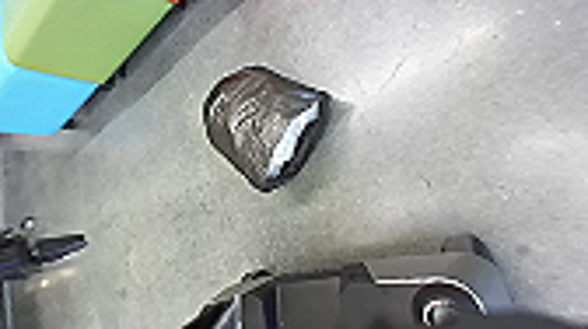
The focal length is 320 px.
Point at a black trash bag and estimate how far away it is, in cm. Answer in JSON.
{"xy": [267, 113], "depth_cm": 78.9}
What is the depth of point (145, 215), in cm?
140.8
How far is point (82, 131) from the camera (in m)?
1.770
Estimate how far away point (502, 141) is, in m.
0.670
